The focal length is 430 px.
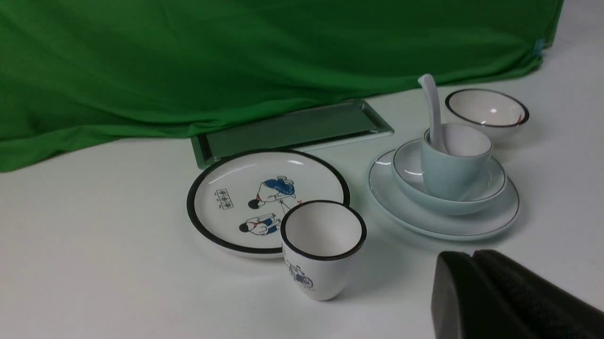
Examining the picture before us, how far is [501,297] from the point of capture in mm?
92

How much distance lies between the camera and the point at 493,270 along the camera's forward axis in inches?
4.03

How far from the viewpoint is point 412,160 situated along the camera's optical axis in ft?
1.72

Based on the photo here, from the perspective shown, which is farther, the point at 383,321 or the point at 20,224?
the point at 20,224

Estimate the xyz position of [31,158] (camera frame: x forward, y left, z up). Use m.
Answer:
(0.581, 0.368, 0.022)

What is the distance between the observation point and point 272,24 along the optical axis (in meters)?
0.62

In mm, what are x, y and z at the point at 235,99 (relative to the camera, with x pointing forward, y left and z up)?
(669, 107, 118)

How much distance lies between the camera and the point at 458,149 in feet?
1.62

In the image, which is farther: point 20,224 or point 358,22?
point 358,22

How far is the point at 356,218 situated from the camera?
392 millimetres

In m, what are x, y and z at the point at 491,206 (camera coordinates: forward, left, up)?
(0.502, -0.221, -0.038)

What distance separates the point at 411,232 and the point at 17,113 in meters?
0.54

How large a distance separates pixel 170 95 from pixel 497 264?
1.956ft

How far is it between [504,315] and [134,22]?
588 mm

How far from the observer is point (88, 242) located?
0.47 metres

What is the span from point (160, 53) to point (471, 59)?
0.54 m

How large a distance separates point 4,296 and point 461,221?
1.570 ft

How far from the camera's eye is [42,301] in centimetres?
41.0

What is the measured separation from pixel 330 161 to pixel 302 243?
213 millimetres

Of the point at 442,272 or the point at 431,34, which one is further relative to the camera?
the point at 431,34

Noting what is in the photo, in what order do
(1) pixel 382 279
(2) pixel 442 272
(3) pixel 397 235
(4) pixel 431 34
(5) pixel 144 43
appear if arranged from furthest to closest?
(4) pixel 431 34 → (5) pixel 144 43 → (3) pixel 397 235 → (1) pixel 382 279 → (2) pixel 442 272

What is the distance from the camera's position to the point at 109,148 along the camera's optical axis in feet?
2.03

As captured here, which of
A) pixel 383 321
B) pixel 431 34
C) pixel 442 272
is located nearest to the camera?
pixel 442 272
